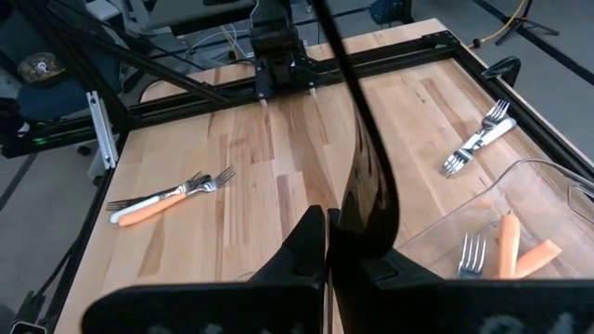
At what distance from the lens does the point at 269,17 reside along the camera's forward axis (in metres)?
0.551

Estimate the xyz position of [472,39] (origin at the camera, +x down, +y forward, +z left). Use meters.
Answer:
(-0.929, 2.176, -1.242)

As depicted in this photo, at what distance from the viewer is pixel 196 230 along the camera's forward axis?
45.8 centimetres

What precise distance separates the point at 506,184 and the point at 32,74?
205.1 centimetres

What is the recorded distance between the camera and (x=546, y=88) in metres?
1.730

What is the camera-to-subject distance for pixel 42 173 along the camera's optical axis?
1953mm

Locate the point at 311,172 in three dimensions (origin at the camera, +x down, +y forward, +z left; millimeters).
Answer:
(9, 497, -14)

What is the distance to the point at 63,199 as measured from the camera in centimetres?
176.4

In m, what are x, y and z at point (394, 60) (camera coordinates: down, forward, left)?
(-0.228, 0.646, -0.199)

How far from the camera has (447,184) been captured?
0.438 meters

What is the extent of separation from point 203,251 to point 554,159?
52.7 cm

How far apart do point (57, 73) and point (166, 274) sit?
1.656 metres

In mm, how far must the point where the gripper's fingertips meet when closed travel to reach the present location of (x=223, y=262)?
350

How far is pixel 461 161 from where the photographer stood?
1.480 feet

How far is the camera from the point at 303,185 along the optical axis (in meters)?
0.482

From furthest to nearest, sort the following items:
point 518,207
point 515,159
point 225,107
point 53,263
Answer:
point 53,263 > point 225,107 > point 515,159 > point 518,207

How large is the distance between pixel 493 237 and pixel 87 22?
732 mm

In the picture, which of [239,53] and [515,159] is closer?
[515,159]

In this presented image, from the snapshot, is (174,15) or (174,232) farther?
(174,15)

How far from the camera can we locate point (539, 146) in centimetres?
45.3

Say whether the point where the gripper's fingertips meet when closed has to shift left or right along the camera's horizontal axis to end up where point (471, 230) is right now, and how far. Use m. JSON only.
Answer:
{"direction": "right", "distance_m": 0.208}

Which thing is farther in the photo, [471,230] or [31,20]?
[31,20]

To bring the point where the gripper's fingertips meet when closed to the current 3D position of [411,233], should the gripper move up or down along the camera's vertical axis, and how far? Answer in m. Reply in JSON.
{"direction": "down", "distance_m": 0.070}

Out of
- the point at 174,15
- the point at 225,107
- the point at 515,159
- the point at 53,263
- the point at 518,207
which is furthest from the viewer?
the point at 53,263

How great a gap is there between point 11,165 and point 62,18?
2288 millimetres

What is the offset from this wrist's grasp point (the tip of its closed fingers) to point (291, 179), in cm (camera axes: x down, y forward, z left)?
(0.3, 38.4, 2.8)

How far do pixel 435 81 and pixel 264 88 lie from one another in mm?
349
